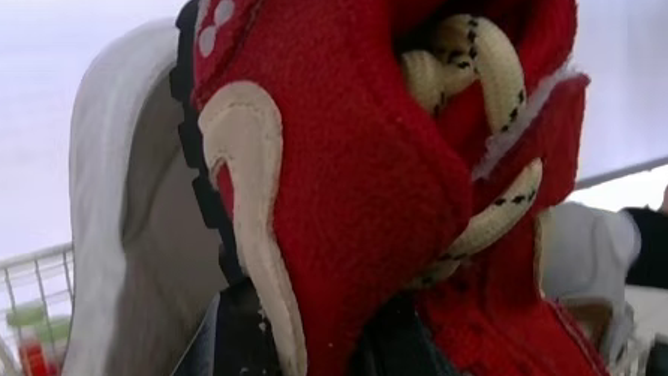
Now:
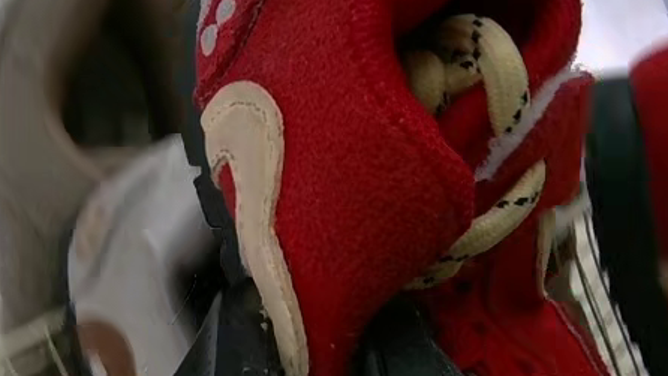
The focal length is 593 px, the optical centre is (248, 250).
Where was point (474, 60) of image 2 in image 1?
on the gripper
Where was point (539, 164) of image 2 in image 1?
on the gripper
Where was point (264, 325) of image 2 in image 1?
on the gripper
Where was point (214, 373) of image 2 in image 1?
on the gripper
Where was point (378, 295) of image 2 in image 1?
on the gripper
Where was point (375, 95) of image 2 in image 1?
on the gripper
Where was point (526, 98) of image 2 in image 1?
on the gripper
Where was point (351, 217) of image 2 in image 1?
on the gripper
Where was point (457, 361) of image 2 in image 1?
on the gripper
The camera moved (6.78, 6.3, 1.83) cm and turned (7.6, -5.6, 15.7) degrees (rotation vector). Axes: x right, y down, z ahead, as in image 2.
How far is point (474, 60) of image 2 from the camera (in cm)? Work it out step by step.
Same point in image 1: it moves with the camera, so can't triangulate
Estimated depth ≈ 7.1 cm
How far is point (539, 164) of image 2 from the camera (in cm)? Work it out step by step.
Same point in image 1: it moves with the camera, so can't triangulate
Estimated depth ≈ 7.7 cm
